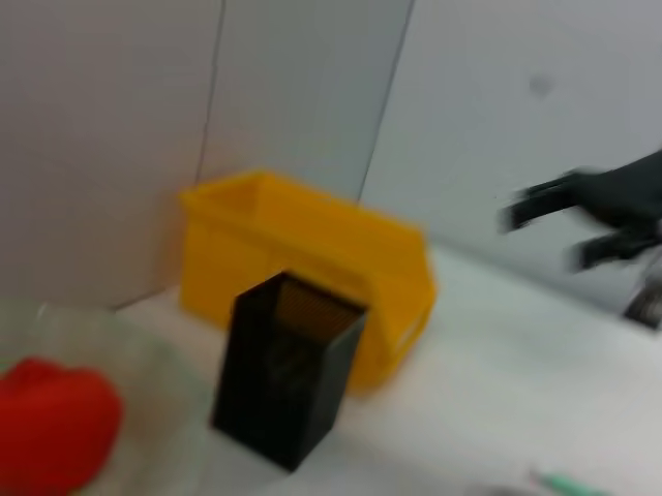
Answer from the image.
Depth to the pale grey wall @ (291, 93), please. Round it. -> 70 centimetres
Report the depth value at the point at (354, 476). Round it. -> 45 centimetres
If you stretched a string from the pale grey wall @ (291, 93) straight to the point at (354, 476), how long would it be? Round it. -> 42 centimetres
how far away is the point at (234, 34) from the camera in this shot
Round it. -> 58 centimetres
